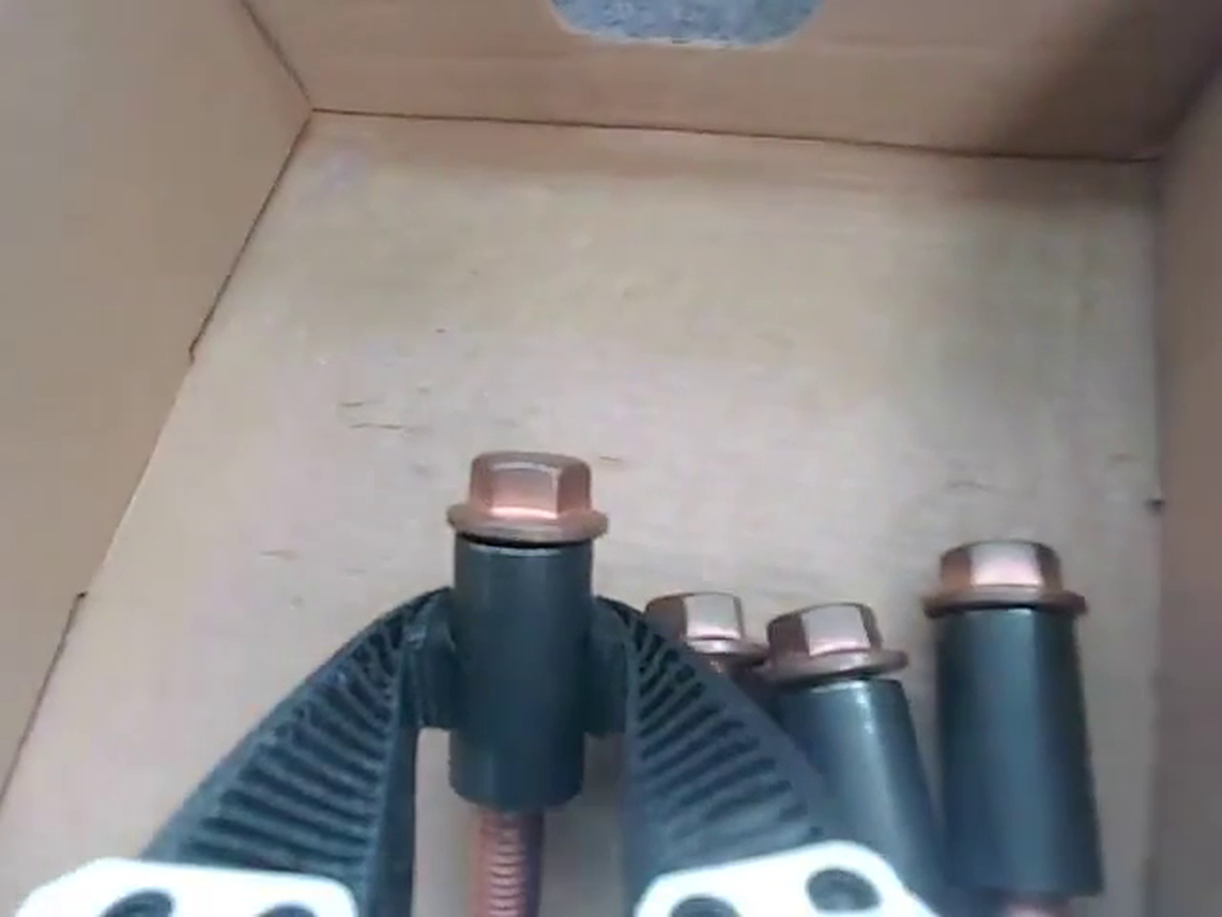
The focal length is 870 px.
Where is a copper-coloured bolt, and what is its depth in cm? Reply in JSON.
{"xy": [527, 497], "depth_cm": 10.9}
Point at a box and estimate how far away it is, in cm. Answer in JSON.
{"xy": [854, 285], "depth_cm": 17.5}
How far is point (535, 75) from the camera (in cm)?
19.2
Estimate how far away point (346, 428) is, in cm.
18.8
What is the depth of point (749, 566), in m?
0.159
